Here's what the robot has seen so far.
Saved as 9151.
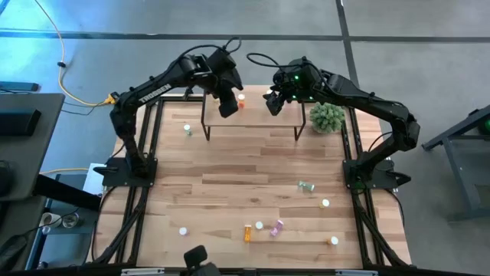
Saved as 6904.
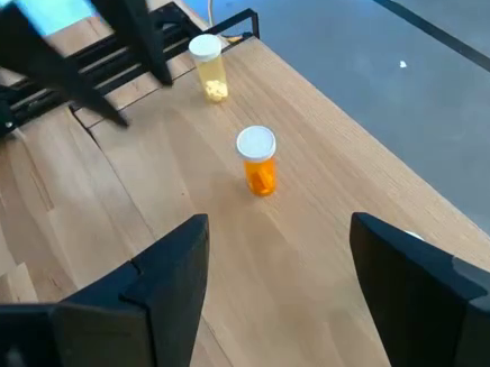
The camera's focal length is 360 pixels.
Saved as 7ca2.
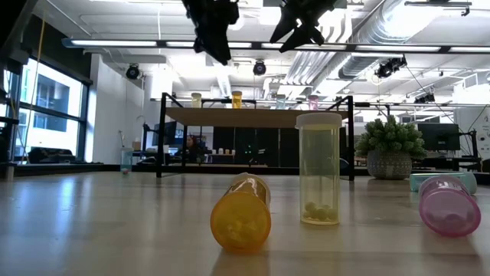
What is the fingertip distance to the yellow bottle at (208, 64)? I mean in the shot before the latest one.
23.5 centimeters
